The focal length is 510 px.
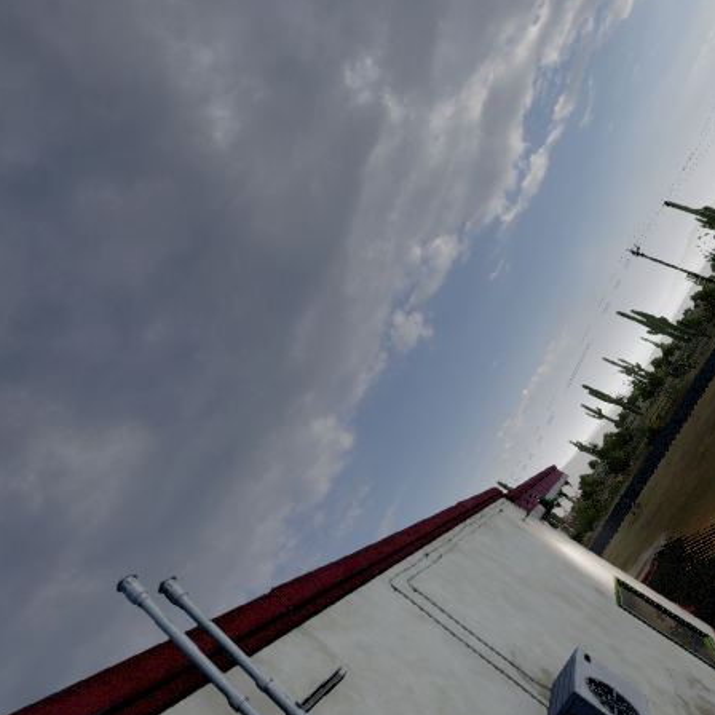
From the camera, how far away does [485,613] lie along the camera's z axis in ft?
15.1

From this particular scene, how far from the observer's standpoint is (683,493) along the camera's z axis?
20.0m

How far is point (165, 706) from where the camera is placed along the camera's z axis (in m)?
2.06

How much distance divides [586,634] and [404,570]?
2.45m

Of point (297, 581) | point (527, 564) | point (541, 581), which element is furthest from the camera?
point (527, 564)

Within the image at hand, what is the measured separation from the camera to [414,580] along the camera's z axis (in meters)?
4.53

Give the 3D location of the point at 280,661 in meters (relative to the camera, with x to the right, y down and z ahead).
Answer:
(-0.43, 1.72, 2.71)

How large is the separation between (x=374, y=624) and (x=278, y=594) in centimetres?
83

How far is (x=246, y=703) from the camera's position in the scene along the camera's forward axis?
2176mm

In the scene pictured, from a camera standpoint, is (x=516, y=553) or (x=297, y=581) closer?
(x=297, y=581)

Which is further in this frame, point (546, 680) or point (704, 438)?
point (704, 438)

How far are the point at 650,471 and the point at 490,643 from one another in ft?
96.8

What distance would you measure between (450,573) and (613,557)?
24182mm

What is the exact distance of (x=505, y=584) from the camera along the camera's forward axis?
18.2 ft

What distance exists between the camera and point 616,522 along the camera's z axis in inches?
1160

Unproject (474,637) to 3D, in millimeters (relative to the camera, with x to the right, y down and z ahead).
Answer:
(977, 2355, 4060)

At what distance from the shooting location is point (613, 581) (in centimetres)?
813

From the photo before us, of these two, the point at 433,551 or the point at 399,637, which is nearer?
the point at 399,637

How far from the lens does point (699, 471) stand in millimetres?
19679

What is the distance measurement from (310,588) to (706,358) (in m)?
40.4

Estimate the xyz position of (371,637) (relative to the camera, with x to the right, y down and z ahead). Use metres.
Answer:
(0.09, 1.95, 3.35)

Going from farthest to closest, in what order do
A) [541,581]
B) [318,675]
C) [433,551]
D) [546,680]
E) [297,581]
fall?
[541,581] → [433,551] → [546,680] → [297,581] → [318,675]

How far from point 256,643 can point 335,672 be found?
50 centimetres
